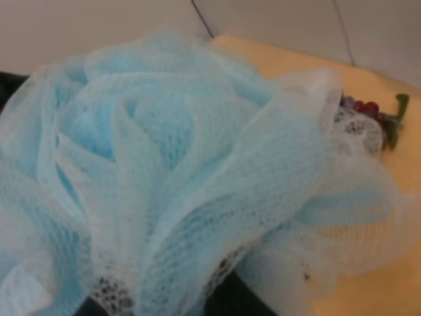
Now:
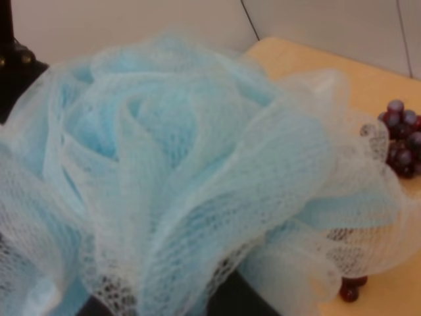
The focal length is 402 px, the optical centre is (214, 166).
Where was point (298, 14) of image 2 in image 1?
[247, 11]
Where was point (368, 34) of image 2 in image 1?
[312, 27]
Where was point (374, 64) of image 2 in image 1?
[321, 55]
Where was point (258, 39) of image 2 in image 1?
[212, 37]
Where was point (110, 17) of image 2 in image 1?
[62, 22]
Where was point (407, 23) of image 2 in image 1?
[345, 14]
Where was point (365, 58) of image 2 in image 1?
[312, 50]
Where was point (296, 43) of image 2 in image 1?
[249, 39]
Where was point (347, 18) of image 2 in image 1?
[291, 12]
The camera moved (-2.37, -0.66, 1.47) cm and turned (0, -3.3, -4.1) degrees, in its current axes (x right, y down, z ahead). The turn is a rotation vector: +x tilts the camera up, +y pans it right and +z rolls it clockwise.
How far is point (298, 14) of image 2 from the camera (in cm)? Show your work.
Same point in image 1: (247, 11)
Lens distortion: small
With the camera's turn undone = (247, 11) rotated by (0, 3.3, 4.1) degrees = (282, 13)
Disparity in x = 282 - 298 = -16 px
Pixels from centre = 282 - 214 = 68 px
Depth = (focal length * move right - pixels from centre * move ahead) / disparity = (402 * (-2.37) - 68 * 1.47) / (-16) = (-952.74 - 99.96) / (-16) = -1052.7 / (-16) = 65.8 cm
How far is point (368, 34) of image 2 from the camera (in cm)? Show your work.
Same point in image 1: (312, 27)
Lens distortion: small
With the camera's turn undone = (312, 27) rotated by (0, 3.3, 4.1) degrees = (347, 33)
Disparity in x = 347 - 368 = -21 px
Pixels from centre = 347 - 214 = 133 px
Depth = (focal length * move right - pixels from centre * move ahead) / disparity = (402 * (-2.37) - 133 * 1.47) / (-21) = (-952.74 - 195.51) / (-21) = -1148.25 / (-21) = 54.7 cm
